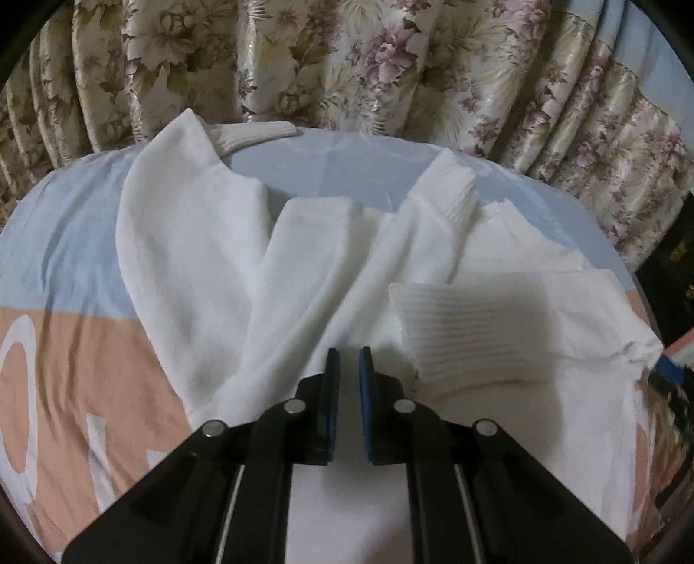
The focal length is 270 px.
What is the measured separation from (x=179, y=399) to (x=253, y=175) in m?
0.188

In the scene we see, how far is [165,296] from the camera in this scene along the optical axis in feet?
0.452

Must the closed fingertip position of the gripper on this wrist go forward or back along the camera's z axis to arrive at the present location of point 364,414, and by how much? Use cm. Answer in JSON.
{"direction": "back", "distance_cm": 5.0}

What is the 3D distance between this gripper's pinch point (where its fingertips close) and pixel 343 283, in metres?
0.038

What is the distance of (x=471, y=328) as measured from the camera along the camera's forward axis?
0.151 metres

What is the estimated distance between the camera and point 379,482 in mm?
99

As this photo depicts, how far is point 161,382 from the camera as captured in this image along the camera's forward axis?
4.34 inches

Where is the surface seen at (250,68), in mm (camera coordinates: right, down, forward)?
(-162, -365, 317)

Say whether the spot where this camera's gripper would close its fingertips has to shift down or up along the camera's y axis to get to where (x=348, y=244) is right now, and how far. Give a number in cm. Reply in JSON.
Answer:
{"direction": "up", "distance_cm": 5.8}

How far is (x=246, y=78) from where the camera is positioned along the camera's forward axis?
1.099 feet

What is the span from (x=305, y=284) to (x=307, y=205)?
0.066 meters

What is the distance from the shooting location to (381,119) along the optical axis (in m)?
0.388

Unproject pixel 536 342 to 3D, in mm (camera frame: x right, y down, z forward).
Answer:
(137, 41, 154)

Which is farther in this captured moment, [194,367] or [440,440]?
[194,367]

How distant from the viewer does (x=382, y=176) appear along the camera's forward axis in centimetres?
24.4

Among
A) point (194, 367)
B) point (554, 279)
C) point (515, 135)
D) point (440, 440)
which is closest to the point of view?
point (440, 440)

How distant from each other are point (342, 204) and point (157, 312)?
140 millimetres

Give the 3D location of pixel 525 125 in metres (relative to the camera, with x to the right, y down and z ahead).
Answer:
(0.385, -0.343, 0.402)

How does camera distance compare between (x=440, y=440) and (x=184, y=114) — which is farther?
(x=184, y=114)

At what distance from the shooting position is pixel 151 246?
15.4 centimetres

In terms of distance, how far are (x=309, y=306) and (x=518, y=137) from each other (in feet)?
1.970

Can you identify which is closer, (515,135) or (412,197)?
(412,197)

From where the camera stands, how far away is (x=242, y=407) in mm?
101

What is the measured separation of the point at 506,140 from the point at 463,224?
48.9cm

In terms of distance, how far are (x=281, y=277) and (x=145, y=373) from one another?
0.318ft

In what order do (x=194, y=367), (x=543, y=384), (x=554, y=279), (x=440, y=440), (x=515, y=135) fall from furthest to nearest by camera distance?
1. (x=515, y=135)
2. (x=554, y=279)
3. (x=543, y=384)
4. (x=194, y=367)
5. (x=440, y=440)

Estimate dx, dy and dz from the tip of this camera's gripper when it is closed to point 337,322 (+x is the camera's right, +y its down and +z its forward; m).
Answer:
(-0.005, -0.016, 0.001)
